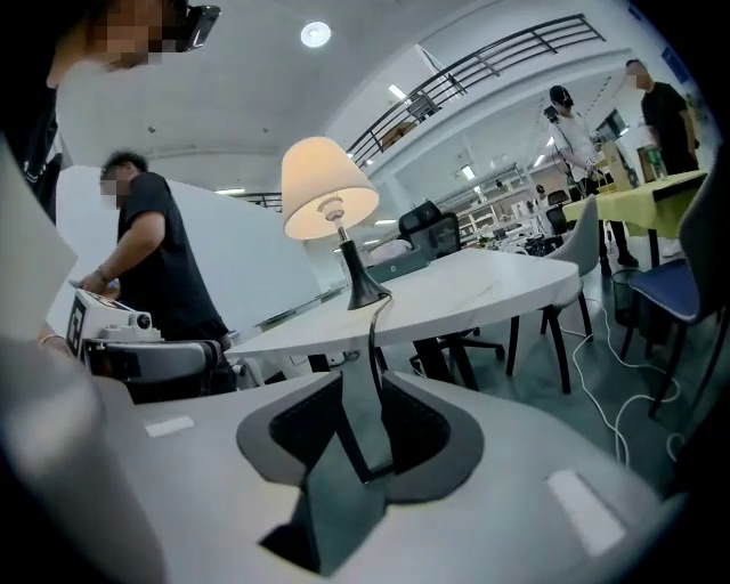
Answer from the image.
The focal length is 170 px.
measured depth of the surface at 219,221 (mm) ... 1663
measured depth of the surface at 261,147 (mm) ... 3500
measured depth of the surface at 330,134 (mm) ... 3592
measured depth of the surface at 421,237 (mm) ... 1346
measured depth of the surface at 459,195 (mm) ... 2898
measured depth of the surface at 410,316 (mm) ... 163
